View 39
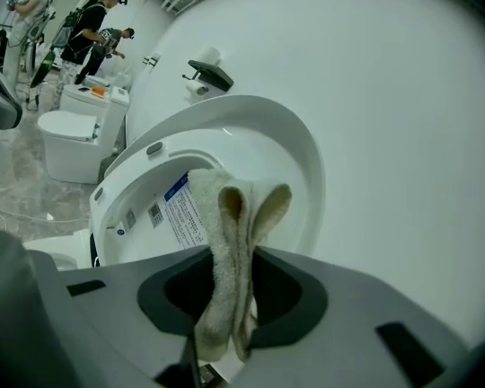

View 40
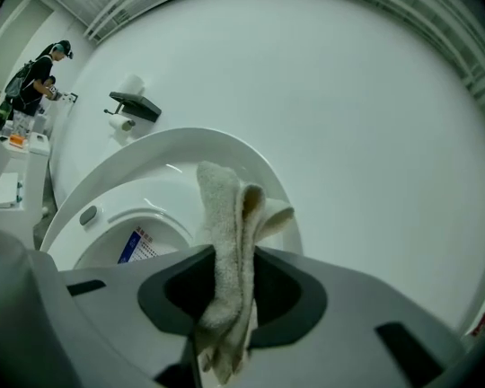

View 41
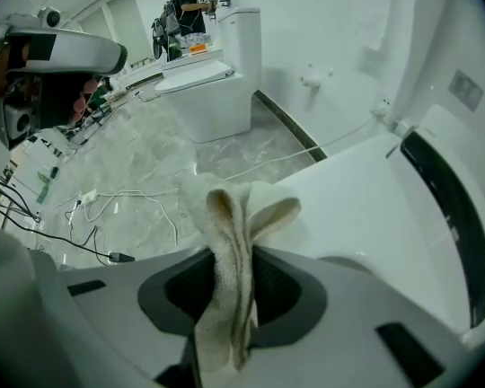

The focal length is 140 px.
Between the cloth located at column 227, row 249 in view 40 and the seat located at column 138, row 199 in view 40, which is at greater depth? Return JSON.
{"answer": "seat"}
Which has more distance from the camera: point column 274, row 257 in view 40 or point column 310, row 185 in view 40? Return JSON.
{"answer": "point column 310, row 185 in view 40"}
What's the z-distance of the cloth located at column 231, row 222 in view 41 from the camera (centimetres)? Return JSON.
{"answer_cm": 9.4}
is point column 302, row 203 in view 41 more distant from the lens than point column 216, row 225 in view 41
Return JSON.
{"answer": true}
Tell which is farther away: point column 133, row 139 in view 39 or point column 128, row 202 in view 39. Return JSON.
{"answer": "point column 133, row 139 in view 39"}
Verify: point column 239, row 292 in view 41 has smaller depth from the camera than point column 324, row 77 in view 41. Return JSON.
{"answer": true}
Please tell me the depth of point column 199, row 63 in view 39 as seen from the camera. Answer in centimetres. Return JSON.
{"answer_cm": 37.3}
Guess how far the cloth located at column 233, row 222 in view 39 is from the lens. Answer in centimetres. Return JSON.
{"answer_cm": 8.7}
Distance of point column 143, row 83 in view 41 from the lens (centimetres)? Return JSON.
{"answer_cm": 197.2}
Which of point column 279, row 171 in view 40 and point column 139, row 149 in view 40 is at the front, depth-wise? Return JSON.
{"answer": "point column 139, row 149 in view 40"}
